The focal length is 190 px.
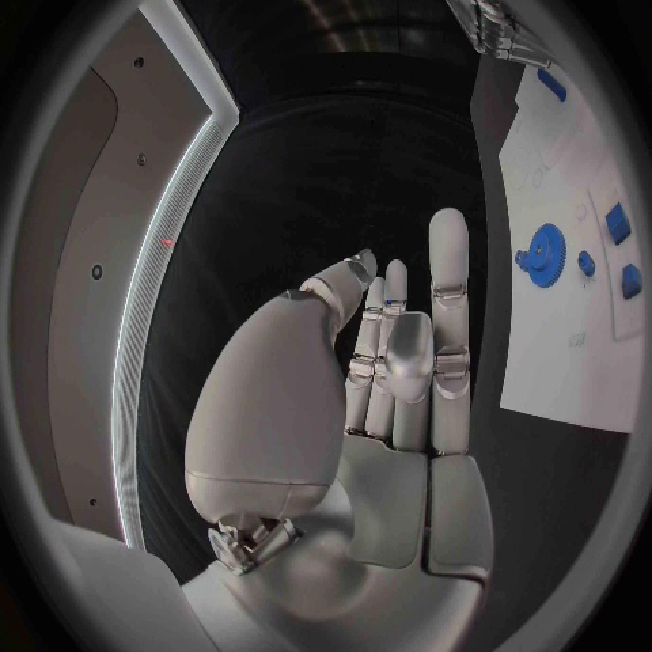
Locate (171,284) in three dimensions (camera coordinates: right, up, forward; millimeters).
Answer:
(-1017, 223, 935)

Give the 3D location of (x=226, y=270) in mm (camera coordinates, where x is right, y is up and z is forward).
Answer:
(-464, 204, 750)

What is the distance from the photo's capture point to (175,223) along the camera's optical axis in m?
0.981

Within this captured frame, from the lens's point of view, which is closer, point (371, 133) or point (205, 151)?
point (371, 133)

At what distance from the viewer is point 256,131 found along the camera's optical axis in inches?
34.55

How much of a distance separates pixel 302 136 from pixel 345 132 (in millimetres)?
228

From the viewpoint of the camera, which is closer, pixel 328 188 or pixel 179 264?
pixel 328 188

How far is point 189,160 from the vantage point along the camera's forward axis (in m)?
0.884

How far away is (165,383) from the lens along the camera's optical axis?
80.2 centimetres

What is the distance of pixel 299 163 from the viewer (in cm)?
68.8

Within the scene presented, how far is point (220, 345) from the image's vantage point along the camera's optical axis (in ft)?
2.303

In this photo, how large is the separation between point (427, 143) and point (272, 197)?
26.00 inches

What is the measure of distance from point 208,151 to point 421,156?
4.613ft

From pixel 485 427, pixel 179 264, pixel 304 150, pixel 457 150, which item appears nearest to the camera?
pixel 485 427

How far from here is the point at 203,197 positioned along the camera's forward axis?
96.6 cm

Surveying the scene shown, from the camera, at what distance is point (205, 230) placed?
2.866 feet

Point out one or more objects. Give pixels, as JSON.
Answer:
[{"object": "blue gear", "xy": [548, 254]}, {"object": "white board", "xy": [569, 325]}]

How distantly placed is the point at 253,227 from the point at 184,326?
0.568 m
